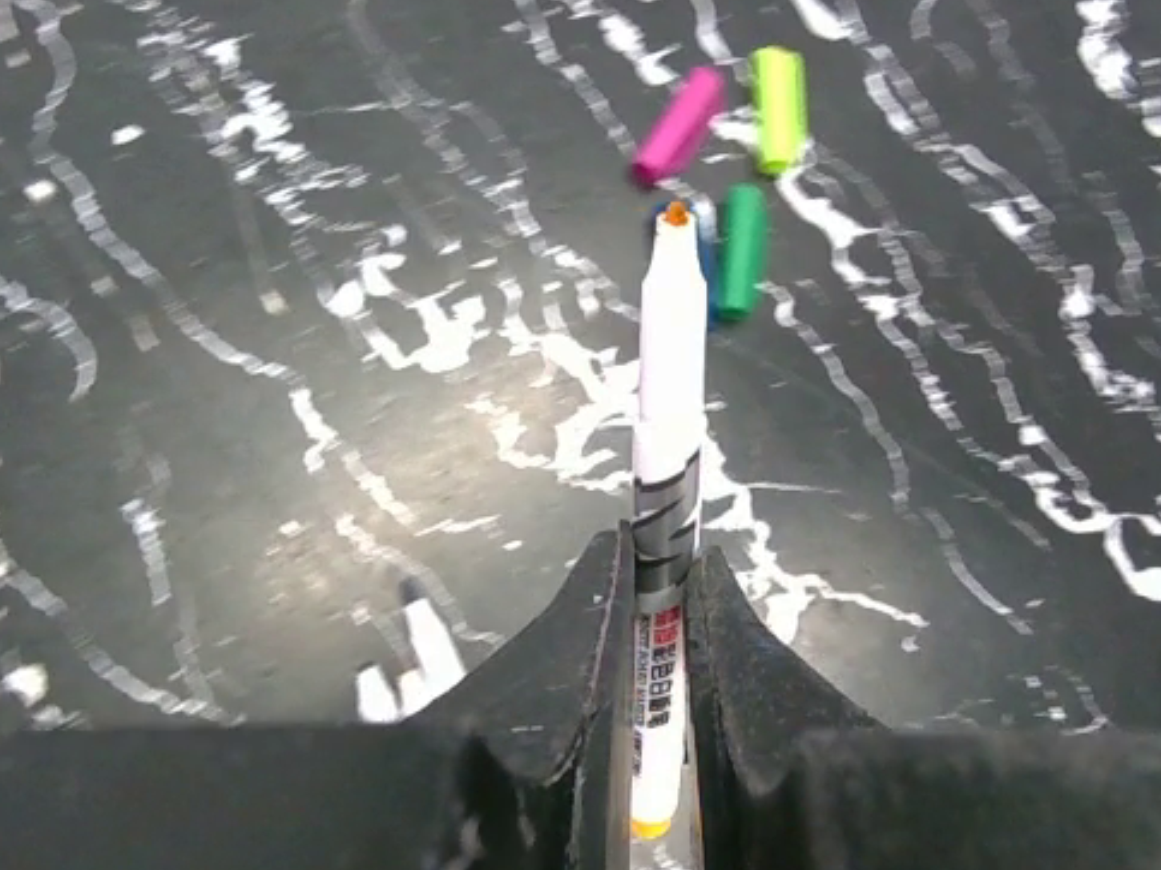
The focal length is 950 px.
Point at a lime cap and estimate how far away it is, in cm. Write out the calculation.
Pixel: (780, 106)
Edges: (778, 46), (778, 176)
Size in pixels = 176 - 46 = 130 px
Physical size ~ 4.4 cm
Depth = focal length * physical size / size in pixels = 950 * 4.4 / 130 = 32.2 cm
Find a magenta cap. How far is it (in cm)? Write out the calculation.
Pixel: (683, 128)
Edges: (640, 188), (721, 72)
Size in pixels = sqrt((721 - 640)**2 + (188 - 72)**2) = 141 px
Physical size ~ 4.7 cm
Depth = focal length * physical size / size in pixels = 950 * 4.7 / 141 = 31.7 cm
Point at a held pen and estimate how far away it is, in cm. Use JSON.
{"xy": [669, 407], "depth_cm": 12.4}
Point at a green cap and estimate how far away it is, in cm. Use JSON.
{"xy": [743, 253], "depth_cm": 29.4}
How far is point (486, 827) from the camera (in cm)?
4.6
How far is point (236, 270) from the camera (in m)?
0.26
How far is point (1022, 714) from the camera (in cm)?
30.1
